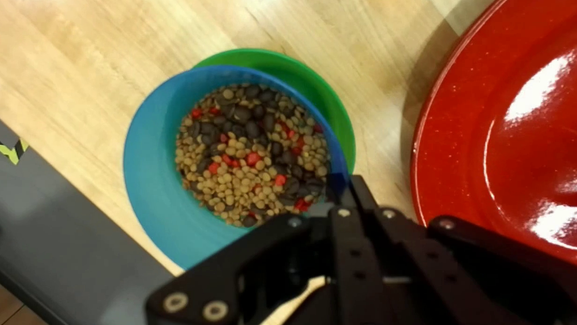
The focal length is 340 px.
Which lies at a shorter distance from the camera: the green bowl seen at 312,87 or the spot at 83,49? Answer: The green bowl seen at 312,87, I think.
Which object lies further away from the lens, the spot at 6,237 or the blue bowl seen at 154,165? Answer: Probably the spot at 6,237.
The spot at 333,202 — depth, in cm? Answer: The spot at 333,202 sits about 14.6 cm away.
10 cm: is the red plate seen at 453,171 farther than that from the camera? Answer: yes
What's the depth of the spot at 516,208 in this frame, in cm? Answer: Somewhere near 23.8 cm.
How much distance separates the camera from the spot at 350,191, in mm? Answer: Estimated at 148 mm.
